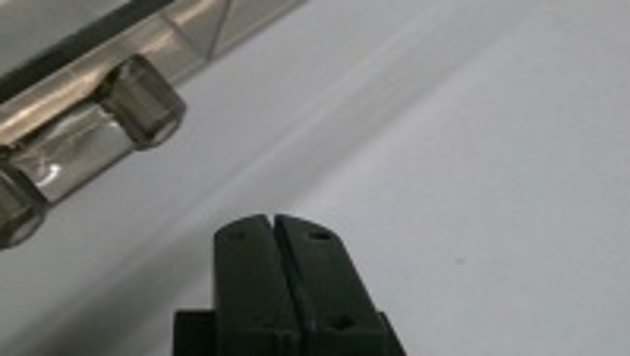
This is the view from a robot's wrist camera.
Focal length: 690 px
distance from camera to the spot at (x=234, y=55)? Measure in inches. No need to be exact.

7 inches

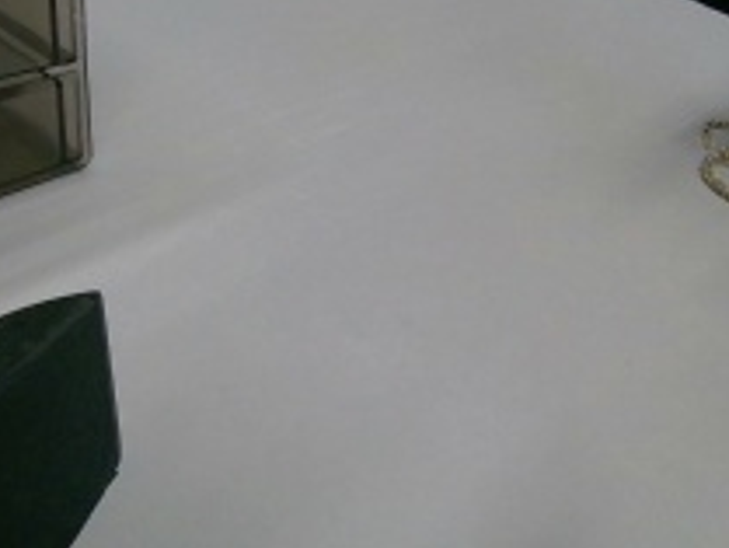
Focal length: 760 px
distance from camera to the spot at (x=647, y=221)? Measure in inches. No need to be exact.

12 inches

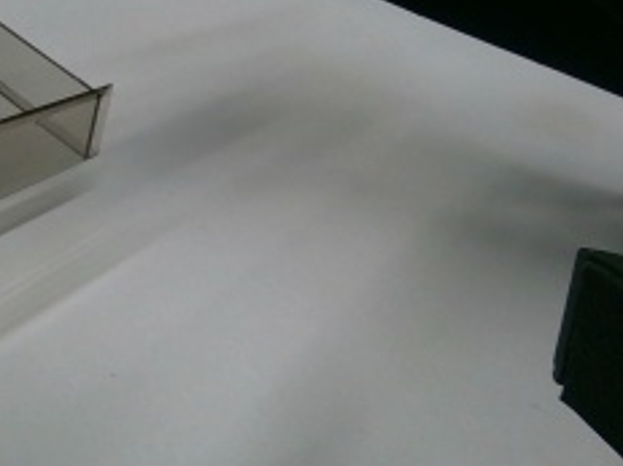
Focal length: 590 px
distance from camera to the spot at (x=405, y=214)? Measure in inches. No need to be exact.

12 inches

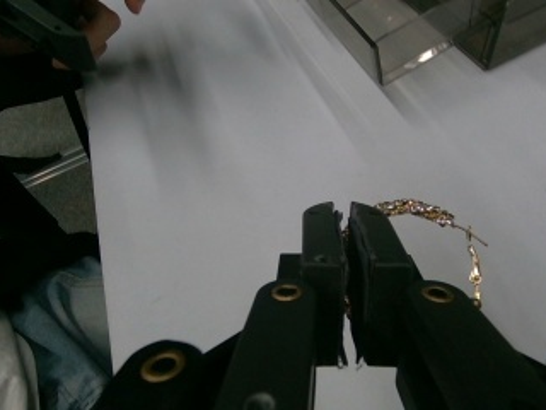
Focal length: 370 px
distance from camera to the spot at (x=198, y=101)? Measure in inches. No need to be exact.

12 inches

